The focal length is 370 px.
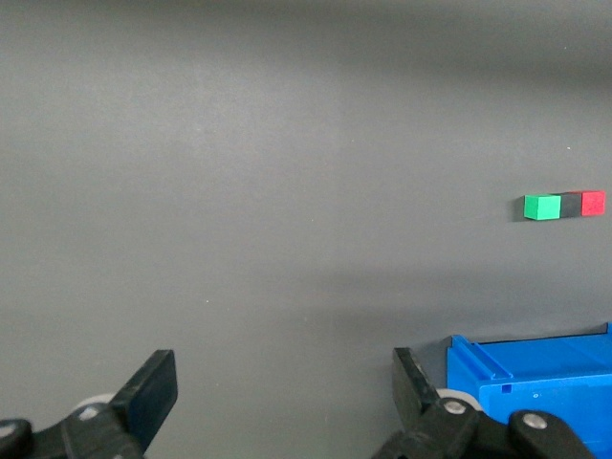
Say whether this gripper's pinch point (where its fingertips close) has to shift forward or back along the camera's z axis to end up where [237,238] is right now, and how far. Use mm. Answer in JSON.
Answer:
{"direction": "forward", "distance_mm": 418}

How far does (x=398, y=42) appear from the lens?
55.3cm

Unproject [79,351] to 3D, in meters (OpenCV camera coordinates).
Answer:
(-0.371, 0.191, 0.594)

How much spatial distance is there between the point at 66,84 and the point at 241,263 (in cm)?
36.8

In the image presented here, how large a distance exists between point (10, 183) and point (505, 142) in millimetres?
764

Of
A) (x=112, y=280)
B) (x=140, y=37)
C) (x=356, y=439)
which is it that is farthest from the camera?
(x=356, y=439)

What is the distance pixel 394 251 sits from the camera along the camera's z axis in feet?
1.958

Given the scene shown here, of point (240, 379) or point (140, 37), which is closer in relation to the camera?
point (140, 37)

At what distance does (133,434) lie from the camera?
4.61 inches

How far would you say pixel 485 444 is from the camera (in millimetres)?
99

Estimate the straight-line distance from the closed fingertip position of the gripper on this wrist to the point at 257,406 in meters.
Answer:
0.518

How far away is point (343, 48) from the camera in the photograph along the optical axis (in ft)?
1.807

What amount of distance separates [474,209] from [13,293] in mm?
742

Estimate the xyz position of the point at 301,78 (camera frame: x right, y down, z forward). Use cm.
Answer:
(-1.1, -23.2, 55.4)

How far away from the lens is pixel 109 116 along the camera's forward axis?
54.8 centimetres

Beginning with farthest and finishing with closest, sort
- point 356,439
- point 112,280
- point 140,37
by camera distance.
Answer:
point 356,439 > point 112,280 > point 140,37

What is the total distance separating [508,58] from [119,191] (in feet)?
2.070

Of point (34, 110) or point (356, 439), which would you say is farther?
point (356, 439)

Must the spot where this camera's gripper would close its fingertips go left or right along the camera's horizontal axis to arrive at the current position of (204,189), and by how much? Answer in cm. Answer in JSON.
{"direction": "left", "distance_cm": 15.1}

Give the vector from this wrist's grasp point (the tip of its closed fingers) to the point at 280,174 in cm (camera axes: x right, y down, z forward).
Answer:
(-3.3, -15.3, 40.7)

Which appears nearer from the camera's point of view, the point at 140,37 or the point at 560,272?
the point at 140,37

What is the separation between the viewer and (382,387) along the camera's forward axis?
2.061 feet

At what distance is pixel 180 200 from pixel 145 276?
0.441 feet

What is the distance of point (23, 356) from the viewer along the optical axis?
591mm

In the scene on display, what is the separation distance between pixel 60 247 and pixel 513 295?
28.97 inches

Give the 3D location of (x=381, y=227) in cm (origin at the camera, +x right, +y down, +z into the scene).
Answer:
(11.5, -1.0, 59.0)

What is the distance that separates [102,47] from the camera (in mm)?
534
